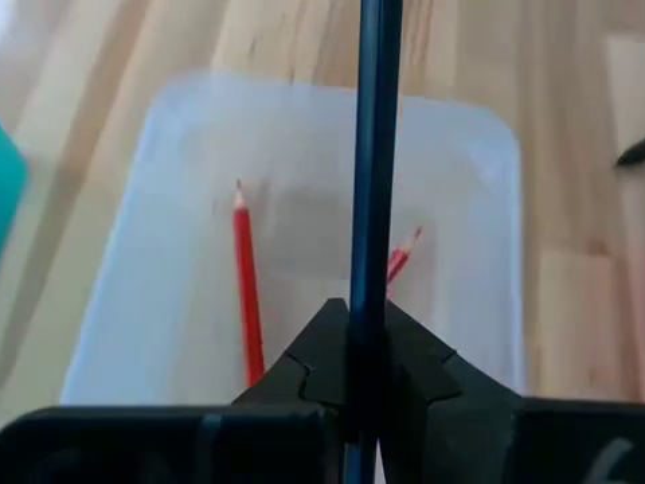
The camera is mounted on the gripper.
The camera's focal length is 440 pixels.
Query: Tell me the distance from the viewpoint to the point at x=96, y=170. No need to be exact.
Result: 23 centimetres.
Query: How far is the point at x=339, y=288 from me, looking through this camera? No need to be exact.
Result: 21 centimetres.
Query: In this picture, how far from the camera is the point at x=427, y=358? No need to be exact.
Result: 7 centimetres.
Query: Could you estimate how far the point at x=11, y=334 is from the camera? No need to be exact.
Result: 20 centimetres.
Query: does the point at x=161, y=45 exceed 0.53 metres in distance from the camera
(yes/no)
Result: No.
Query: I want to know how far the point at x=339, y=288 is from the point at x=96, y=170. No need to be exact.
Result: 15 centimetres.
